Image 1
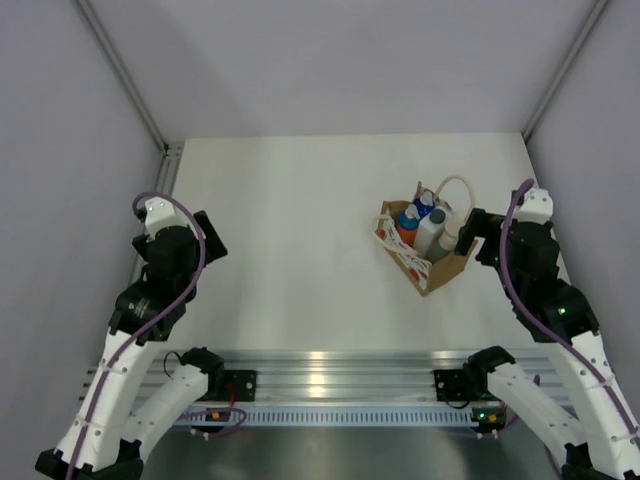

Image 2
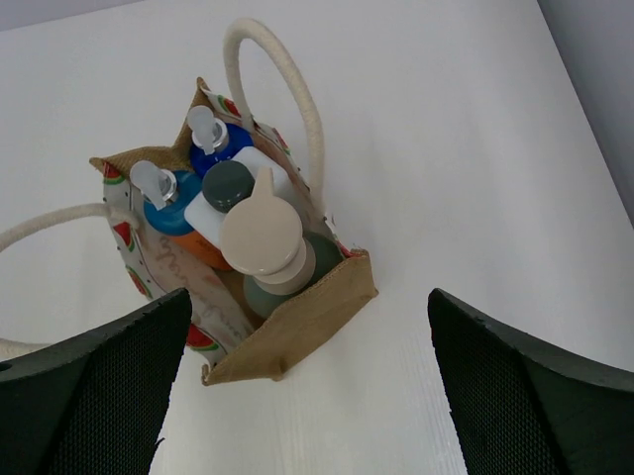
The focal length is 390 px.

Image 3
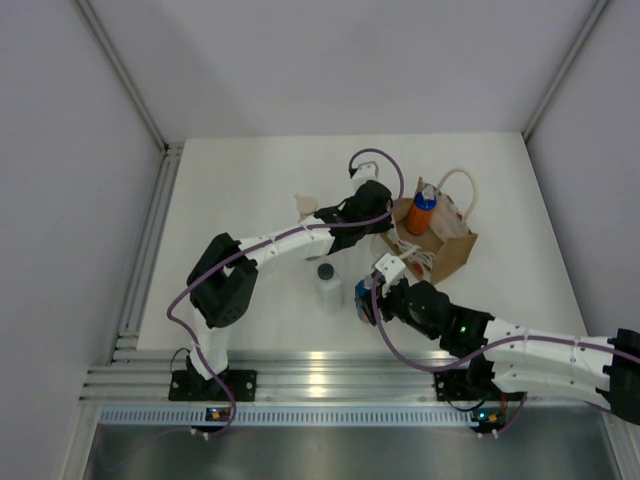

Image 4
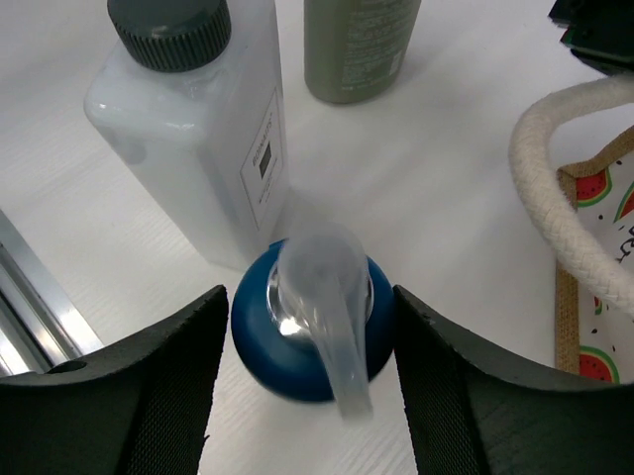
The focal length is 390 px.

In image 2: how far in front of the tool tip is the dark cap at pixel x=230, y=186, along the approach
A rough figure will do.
5 in.
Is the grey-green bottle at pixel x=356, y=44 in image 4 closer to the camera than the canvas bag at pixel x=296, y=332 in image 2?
Yes.
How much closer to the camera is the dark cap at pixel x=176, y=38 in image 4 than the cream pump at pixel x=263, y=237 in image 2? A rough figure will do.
4 in.
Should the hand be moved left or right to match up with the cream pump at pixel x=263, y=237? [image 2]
Left.
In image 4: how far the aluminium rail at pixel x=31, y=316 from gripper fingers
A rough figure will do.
9 in.
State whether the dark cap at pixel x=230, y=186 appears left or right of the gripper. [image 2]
Left.
